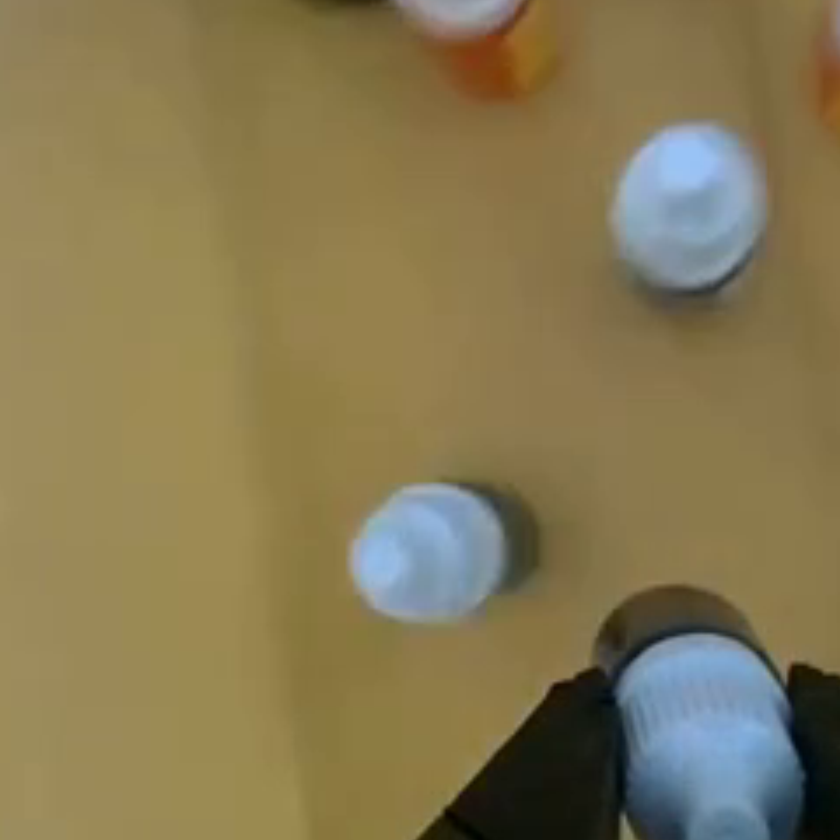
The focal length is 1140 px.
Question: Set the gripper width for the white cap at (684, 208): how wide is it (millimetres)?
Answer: Probably around 18 mm.

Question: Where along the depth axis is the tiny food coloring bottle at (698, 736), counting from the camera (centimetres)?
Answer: Roughly 8.7 cm.

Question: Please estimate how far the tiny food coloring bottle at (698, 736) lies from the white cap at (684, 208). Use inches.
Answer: Best guess: 2.7 in.

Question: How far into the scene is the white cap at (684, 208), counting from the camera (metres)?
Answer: That's 0.131 m.

